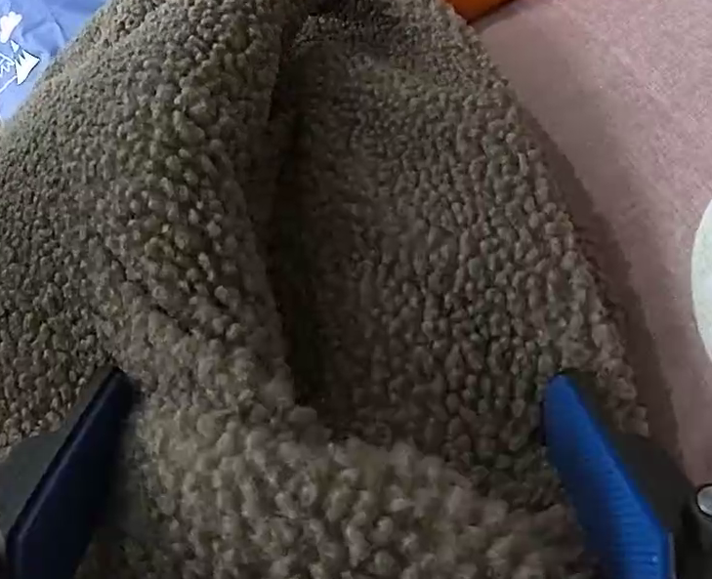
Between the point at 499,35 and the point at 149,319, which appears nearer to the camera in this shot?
the point at 149,319

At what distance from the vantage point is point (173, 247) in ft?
0.357

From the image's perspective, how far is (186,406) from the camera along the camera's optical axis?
0.100 m

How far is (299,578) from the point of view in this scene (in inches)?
3.20

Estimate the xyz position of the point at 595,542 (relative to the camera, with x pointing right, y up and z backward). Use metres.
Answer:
(0.038, -0.041, -0.085)

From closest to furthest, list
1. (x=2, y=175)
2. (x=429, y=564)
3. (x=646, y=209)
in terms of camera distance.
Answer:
(x=429, y=564) < (x=2, y=175) < (x=646, y=209)

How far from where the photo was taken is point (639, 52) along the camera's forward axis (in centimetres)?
20.7

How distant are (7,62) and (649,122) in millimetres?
1312

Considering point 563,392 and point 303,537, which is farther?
point 563,392

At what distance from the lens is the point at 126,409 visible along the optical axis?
0.103 m

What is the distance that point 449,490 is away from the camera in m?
0.090

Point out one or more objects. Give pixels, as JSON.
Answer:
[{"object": "brown fleece garment", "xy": [258, 225]}]

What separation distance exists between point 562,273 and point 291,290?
59mm

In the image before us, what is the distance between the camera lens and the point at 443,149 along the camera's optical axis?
14.7cm

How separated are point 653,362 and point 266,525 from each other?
0.108 metres

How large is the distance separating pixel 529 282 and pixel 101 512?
0.314ft

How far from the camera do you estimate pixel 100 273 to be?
0.113 meters

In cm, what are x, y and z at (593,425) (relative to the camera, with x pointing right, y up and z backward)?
(4.0, -2.3, -9.5)
